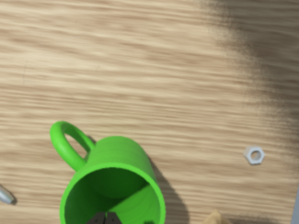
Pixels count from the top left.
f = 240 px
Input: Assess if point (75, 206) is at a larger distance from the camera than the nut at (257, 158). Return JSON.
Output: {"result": false}
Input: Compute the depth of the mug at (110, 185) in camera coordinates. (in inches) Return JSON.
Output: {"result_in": 9.3}
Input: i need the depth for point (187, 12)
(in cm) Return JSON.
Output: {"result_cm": 23.4}
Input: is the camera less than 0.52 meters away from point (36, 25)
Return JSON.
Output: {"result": true}
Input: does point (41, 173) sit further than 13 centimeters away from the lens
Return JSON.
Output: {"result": true}
